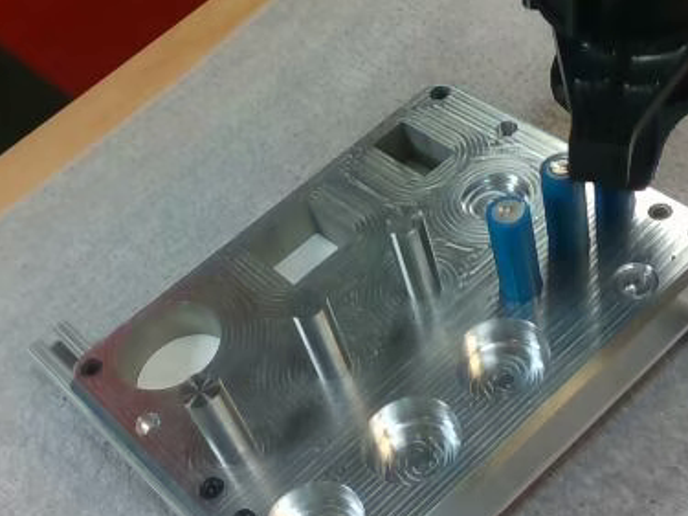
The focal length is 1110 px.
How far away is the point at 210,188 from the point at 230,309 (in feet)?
0.51

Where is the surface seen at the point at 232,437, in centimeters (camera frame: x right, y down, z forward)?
(-4.3, 6.9, 42.9)

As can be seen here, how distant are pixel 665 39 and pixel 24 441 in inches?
13.89

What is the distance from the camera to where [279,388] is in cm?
45.9

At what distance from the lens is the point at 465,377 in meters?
0.44

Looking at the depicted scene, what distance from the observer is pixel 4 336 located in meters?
0.60

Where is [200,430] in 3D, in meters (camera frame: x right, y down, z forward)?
(-0.055, 0.066, 0.429)

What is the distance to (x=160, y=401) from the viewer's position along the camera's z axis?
471 millimetres

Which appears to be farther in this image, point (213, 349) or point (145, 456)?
point (213, 349)

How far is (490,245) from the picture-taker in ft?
1.59

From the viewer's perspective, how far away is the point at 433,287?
0.47 m

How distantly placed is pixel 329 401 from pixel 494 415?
0.222 ft

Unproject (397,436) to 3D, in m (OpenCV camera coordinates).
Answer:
(0.021, 0.069, 0.432)

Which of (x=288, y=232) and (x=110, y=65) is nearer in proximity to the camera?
(x=288, y=232)

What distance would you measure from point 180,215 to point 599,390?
0.911 feet

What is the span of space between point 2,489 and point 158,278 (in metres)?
0.13

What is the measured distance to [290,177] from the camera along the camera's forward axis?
2.053 ft

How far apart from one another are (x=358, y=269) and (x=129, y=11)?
0.66 metres

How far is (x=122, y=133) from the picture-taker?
27.13 inches

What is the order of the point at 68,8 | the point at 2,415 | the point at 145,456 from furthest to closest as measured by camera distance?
the point at 68,8
the point at 2,415
the point at 145,456

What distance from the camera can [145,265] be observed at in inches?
23.87

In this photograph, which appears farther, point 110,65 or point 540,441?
point 110,65

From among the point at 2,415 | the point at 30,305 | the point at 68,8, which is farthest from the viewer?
the point at 68,8
